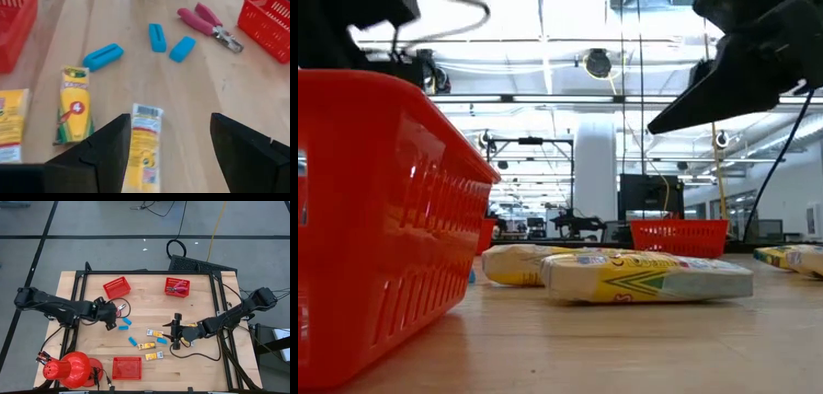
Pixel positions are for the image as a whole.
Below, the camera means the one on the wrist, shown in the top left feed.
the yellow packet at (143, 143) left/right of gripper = left
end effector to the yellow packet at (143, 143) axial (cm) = 8.2
